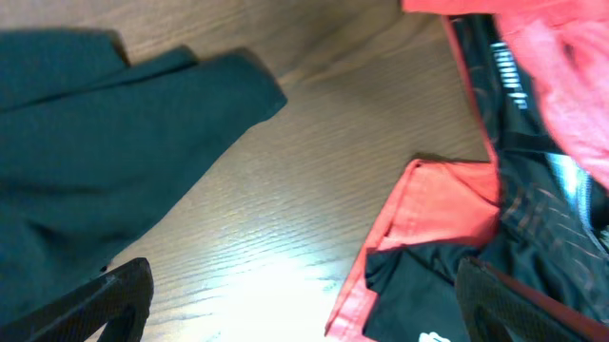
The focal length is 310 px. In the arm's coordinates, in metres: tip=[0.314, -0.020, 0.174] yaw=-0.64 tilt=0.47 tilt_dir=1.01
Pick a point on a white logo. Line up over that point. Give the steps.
White logo: at (508, 69)
Going straight down, the gripper lands at: (310, 215)
Offset right in the picture ~ 0.159 m
Offset up in the picture ~ 0.121 m
Picture right, in the arm's axes = (cos(yaw), sin(yaw)) = (cos(-0.64), sin(-0.64)) = (0.802, -0.597)
Picture up, in the arm's axes = (-sin(yaw), cos(yaw)) = (0.597, 0.802)
Move = offset right * picture right + offset up * picture up = 0.159 * (0.802, -0.597) + 0.121 * (0.597, 0.802) = (0.200, 0.002) m
Target = tip + move = (0.314, -0.020) + (0.200, 0.002) = (0.514, -0.018) m
Distance to move = sqrt(0.200**2 + 0.002**2) = 0.200 m
Lined up before moving (within 0.02 m)? 0.200 >= 0.02, so no
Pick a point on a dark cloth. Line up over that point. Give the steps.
Dark cloth: at (117, 129)
Going straight down, the gripper lands at: (310, 215)
Offset right in the picture ~ -0.182 m
Offset up in the picture ~ 0.078 m
Picture right, in the arm's axes = (cos(yaw), sin(yaw)) = (cos(-0.64), sin(-0.64)) = (0.802, -0.597)
Picture up, in the arm's axes = (-sin(yaw), cos(yaw)) = (0.597, 0.802)
Move = offset right * picture right + offset up * picture up = -0.182 * (0.802, -0.597) + 0.078 * (0.597, 0.802) = (-0.099, 0.171) m
Target = tip + move = (0.314, -0.020) + (-0.099, 0.171) = (0.215, 0.151) m
Distance to move = sqrt((-0.099)**2 + 0.171**2) = 0.198 m
Lined up before moving (within 0.02 m)? 0.198 >= 0.02, so no
